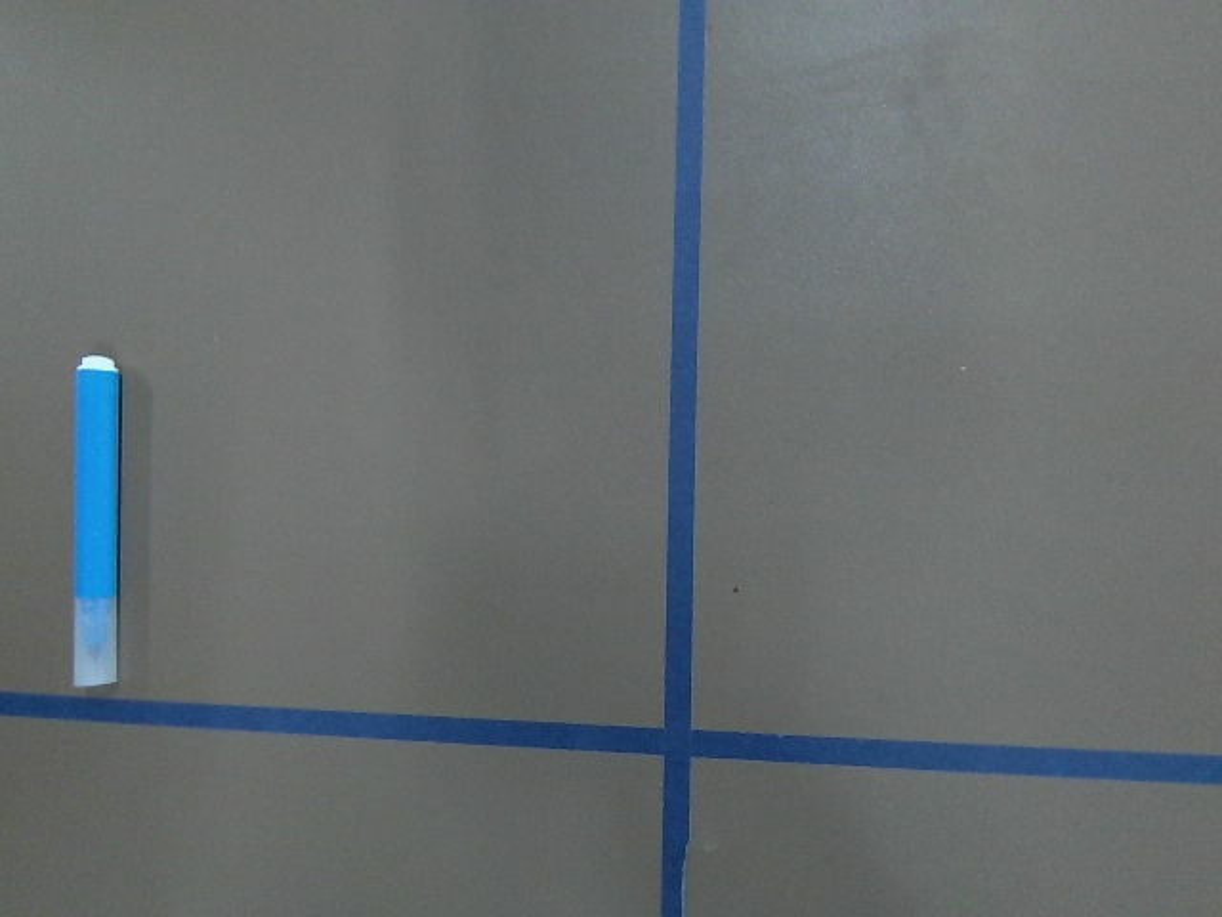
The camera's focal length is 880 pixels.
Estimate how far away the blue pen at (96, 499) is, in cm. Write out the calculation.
Physical span ≈ 13.6 cm
Opposite edges: (94, 687), (99, 356)
Span in the image = √((99 - 94)² + (687 - 356)²) = 331 px
Depth = focal length · physical span / span in the image = 880 · 13.6 / 331 = 36.2 cm
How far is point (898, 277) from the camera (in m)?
0.326
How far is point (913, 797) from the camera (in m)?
0.317
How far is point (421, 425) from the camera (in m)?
0.350
